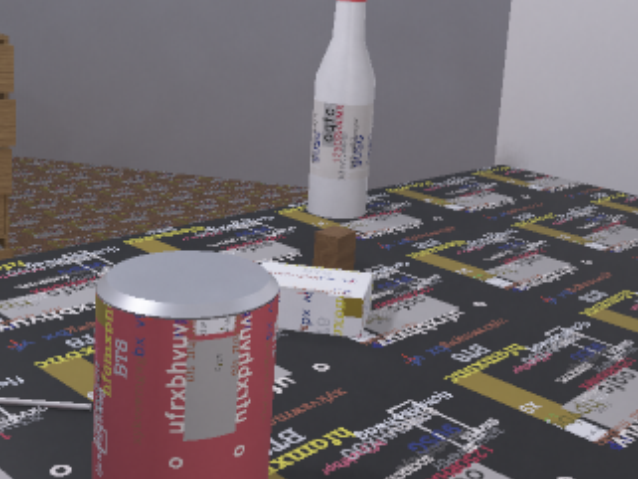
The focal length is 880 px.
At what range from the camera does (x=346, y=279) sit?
627 millimetres

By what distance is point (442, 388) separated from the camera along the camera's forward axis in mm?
537

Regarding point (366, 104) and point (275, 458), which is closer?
point (275, 458)

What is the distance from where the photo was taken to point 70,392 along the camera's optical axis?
0.51m

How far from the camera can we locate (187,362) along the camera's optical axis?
0.35 metres

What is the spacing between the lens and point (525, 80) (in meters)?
1.15

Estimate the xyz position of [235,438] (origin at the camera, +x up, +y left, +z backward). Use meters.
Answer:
(-0.079, 0.033, -0.367)

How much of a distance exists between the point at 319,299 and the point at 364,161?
0.31 meters

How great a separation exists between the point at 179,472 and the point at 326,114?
0.55 meters

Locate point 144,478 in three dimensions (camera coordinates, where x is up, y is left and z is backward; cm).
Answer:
(-9.2, 6.7, -36.4)

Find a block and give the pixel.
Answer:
(334,247)

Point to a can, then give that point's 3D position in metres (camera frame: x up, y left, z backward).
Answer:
[181,402], at (-0.062, 0.052, -0.353)

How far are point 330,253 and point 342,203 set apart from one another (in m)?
0.18

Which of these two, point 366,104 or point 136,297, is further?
point 366,104

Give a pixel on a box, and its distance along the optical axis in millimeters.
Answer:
(322, 299), 599 millimeters

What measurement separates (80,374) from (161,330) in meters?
0.21

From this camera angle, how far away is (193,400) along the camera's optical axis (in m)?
0.35

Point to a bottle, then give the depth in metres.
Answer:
(342, 114), 0.857 metres

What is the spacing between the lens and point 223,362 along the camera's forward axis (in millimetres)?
353

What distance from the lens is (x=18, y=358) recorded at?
0.55 meters
